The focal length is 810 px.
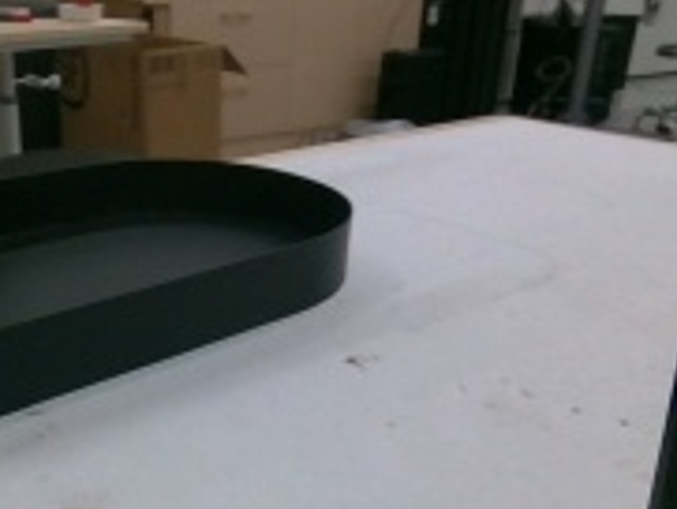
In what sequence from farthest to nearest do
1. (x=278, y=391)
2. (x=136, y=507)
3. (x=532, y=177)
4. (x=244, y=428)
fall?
(x=532, y=177) → (x=278, y=391) → (x=244, y=428) → (x=136, y=507)

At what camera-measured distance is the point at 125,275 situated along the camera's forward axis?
0.360 metres

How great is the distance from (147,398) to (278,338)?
6.8 centimetres

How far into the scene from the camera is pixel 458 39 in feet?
8.642

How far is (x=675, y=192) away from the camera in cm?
57.5

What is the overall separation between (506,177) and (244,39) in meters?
2.827

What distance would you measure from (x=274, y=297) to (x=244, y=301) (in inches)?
0.63

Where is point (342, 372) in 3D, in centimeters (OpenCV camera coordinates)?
(0.0, 4.2, 29.3)

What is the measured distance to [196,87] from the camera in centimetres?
255.2

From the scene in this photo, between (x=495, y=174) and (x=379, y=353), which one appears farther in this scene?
(x=495, y=174)

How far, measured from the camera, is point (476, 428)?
26.5 cm

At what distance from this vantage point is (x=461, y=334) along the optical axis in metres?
0.333

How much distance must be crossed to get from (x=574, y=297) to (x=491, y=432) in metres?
0.134

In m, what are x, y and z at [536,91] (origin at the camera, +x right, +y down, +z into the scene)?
(0.847, -0.710, 3.893)

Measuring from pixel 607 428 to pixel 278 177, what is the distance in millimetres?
218

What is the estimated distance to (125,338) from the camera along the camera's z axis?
0.887 feet

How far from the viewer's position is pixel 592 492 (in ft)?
0.786

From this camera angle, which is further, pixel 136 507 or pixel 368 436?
pixel 368 436

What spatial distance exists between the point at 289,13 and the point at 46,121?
117.4 centimetres

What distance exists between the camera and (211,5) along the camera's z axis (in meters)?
3.090

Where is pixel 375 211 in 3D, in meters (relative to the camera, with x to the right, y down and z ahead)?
(0.019, -0.024, 0.488)

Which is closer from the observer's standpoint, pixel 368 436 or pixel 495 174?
pixel 368 436

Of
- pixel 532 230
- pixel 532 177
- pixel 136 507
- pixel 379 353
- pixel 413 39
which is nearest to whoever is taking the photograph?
pixel 136 507
